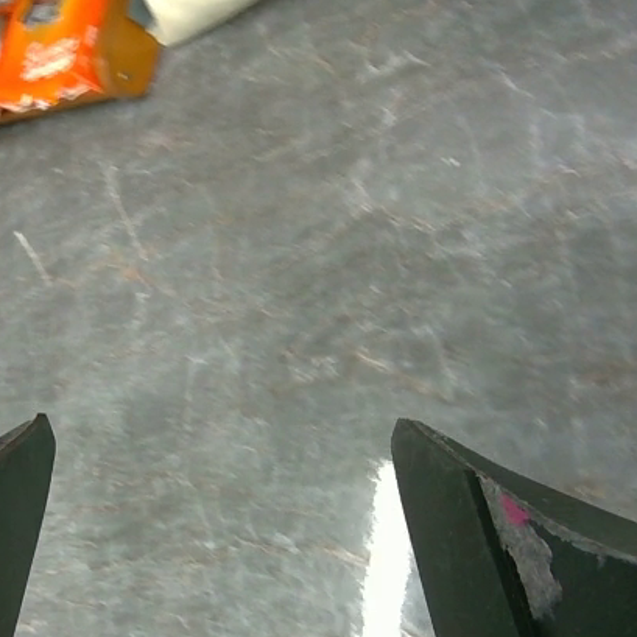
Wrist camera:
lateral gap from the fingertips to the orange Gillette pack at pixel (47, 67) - left by 11.6 cm
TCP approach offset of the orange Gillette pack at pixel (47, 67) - 32.2 cm
